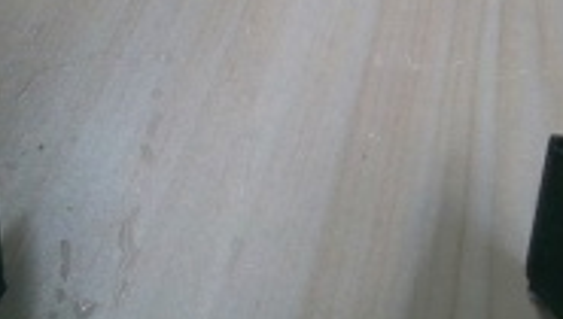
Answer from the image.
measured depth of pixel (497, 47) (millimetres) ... 128
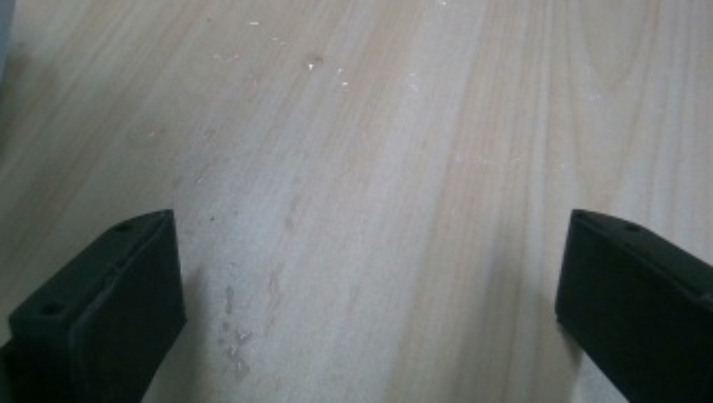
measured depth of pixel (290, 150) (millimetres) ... 122
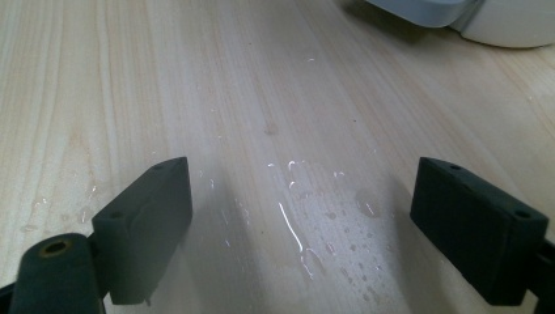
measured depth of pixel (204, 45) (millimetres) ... 145
